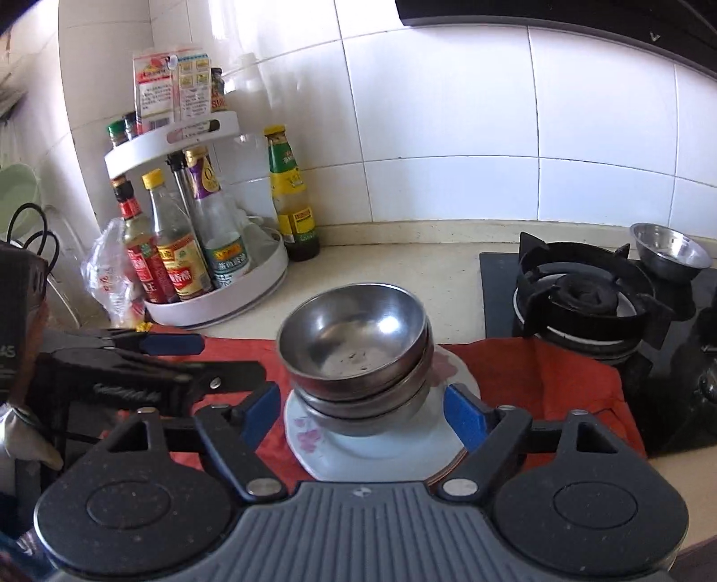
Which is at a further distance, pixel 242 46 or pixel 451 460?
pixel 242 46

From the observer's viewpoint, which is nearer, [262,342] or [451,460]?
[451,460]

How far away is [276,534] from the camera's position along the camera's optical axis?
4.4 centimetres

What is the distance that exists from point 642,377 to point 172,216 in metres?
0.65

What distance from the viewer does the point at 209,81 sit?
0.36 m

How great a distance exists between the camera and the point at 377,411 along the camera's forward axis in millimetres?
218

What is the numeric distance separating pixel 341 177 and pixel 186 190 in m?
0.30

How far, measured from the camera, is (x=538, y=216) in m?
0.56

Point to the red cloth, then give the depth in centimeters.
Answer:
[560,372], 29.0 centimeters

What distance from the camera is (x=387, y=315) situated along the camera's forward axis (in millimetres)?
272

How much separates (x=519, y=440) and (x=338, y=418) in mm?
168

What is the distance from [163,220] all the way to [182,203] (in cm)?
4.2

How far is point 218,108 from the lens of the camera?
418mm

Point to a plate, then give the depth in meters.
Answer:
(381,452), 0.257 meters

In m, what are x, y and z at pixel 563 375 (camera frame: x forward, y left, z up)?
(0.285, -0.201, -0.065)

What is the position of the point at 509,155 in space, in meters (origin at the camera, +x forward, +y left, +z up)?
(0.511, -0.266, 0.277)

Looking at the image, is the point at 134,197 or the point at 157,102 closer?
the point at 157,102

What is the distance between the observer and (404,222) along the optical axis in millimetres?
629

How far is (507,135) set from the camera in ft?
1.61
